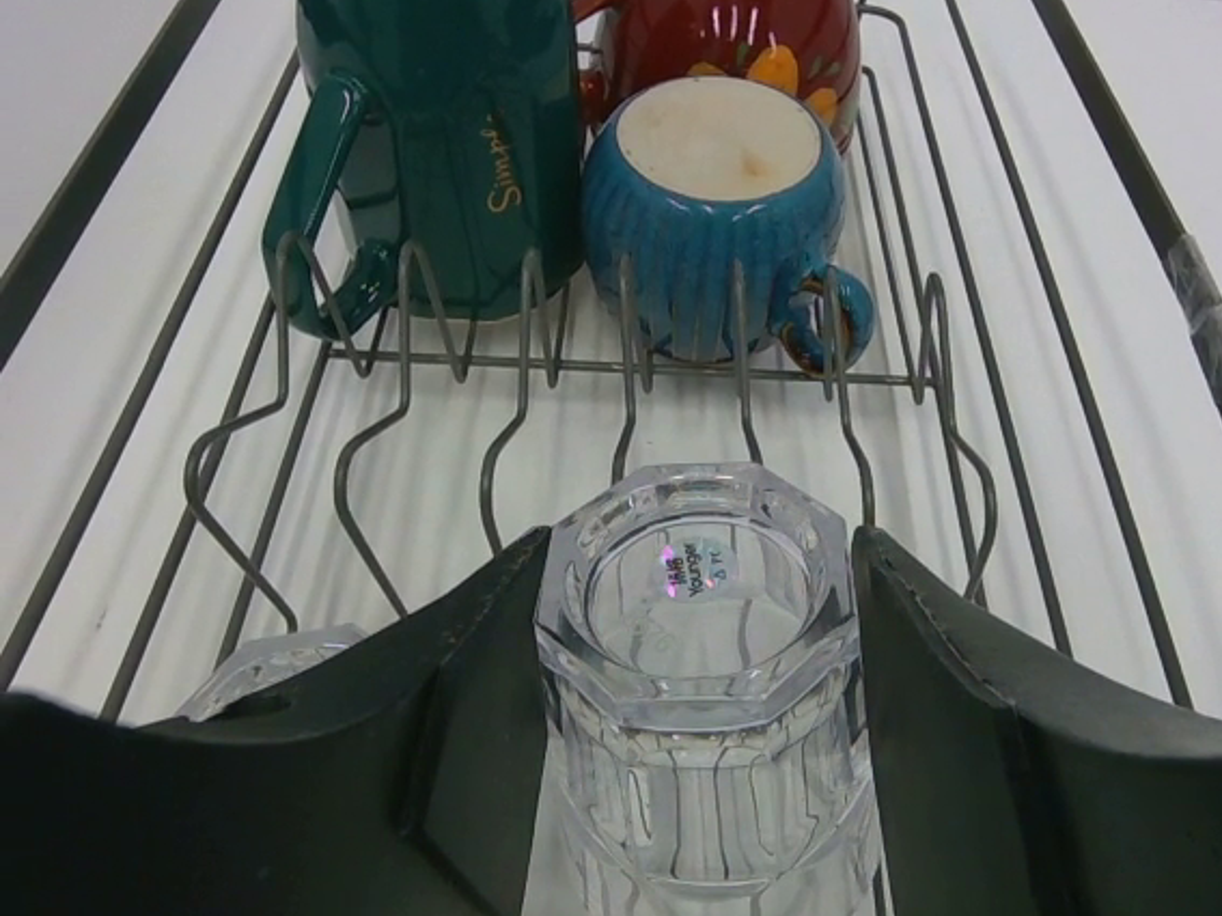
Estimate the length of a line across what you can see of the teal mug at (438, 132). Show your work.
Physical span: about 7.8 cm
Edges: (300, 132), (580, 132)
Apparent span = 580 - 300 = 280 px
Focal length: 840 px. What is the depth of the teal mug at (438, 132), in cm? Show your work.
Distance = focal length * physical span / apparent span = 840 * 7.8 / 280 = 23.4 cm
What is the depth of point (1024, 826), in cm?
6.5
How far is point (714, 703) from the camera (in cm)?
11.7
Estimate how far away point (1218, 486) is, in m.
0.31
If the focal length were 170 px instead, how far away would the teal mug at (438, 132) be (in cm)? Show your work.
Distance = focal length * physical span / apparent span = 170 * 7.8 / 280 = 4.7 cm
